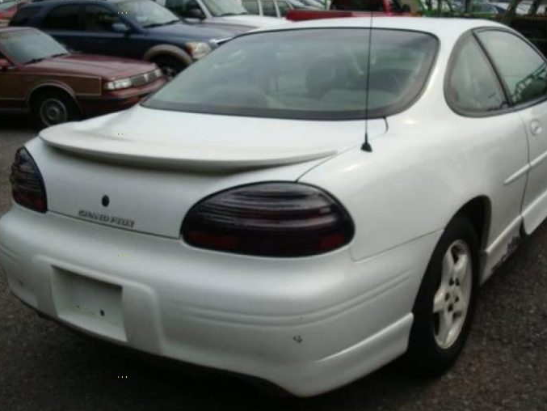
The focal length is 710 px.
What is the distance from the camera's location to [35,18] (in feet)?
38.2

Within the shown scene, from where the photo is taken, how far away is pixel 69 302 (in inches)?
103

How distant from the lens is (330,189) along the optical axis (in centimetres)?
227

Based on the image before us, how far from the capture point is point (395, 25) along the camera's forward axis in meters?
3.51

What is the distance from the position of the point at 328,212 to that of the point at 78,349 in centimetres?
158

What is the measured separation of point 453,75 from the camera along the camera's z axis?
10.5 feet

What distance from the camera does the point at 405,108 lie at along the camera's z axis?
2.87 m

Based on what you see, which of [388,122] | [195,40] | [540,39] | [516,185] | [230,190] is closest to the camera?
[230,190]

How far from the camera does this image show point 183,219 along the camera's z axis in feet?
7.67

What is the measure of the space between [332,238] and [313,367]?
417mm

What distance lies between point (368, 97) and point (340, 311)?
1.09m

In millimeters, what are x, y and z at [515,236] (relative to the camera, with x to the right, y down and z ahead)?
(1227, 158, 3576)

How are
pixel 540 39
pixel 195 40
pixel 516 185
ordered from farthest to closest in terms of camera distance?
pixel 540 39 → pixel 195 40 → pixel 516 185

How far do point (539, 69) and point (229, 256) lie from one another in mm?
2850

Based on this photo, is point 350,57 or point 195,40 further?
point 195,40

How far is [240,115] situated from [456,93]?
98 cm

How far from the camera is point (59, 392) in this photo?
2885 mm

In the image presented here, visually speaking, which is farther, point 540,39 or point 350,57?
point 540,39

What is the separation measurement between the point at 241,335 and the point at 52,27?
10546 millimetres

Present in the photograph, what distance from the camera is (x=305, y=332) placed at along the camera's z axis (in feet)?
7.20

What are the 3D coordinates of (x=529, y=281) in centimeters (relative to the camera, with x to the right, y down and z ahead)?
(143, 42, 392)

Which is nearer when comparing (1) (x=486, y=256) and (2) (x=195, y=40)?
(1) (x=486, y=256)

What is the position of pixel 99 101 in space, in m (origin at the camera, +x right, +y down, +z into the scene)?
(-2.12, -1.27, 8.68)
